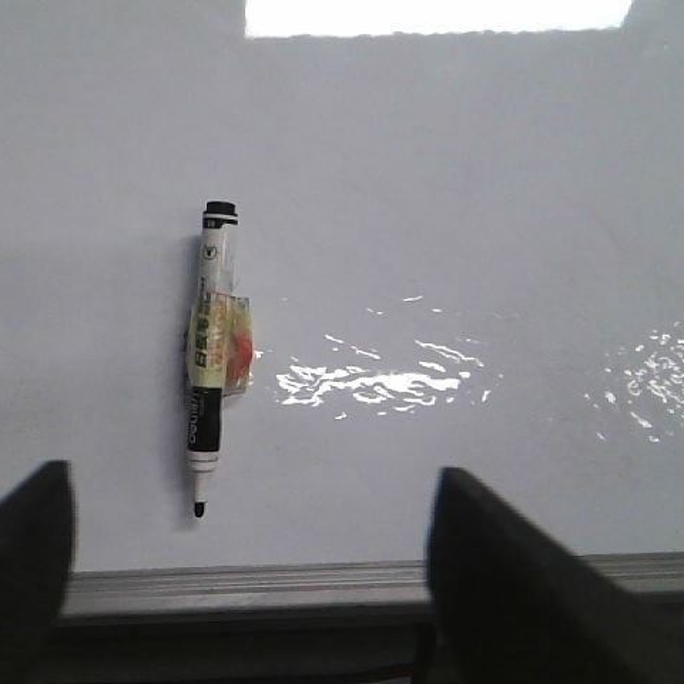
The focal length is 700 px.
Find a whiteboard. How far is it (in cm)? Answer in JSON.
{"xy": [482, 215], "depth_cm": 33.4}
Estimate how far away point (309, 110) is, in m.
0.329
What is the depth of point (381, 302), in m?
0.329
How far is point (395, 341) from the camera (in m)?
0.329
